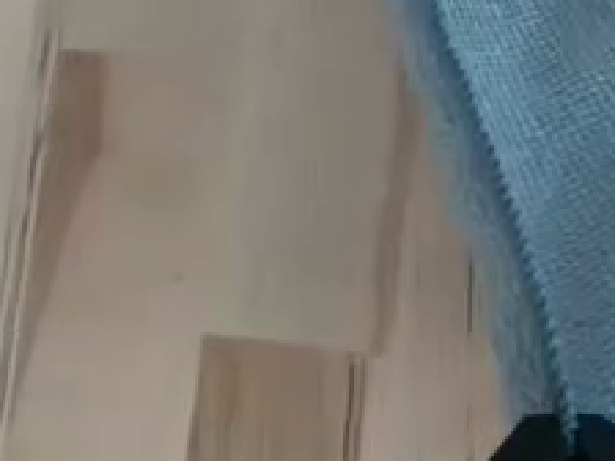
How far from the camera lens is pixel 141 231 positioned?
0.220 meters

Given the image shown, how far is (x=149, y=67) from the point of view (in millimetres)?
225

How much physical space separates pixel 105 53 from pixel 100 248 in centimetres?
4.6

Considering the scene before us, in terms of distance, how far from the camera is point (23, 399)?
0.222 m

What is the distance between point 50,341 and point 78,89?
60mm

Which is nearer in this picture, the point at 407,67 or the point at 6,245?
the point at 407,67

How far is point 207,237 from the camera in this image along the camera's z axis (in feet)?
0.708

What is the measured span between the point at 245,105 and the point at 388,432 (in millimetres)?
83

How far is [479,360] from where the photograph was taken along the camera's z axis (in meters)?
0.196

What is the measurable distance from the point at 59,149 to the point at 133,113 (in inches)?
0.78

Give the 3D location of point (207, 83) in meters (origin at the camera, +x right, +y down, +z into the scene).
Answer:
(-0.022, -0.034, 0.220)

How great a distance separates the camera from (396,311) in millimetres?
203

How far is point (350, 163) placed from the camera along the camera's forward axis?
20.9 centimetres

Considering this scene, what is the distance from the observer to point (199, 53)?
222 mm

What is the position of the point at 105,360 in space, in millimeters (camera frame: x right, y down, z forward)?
(-46, 31, 218)

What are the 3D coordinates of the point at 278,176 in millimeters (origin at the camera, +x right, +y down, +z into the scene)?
(-5, -12, 213)

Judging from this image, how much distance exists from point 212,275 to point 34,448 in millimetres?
59

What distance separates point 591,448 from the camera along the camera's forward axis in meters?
0.088

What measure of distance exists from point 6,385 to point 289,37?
0.106 metres
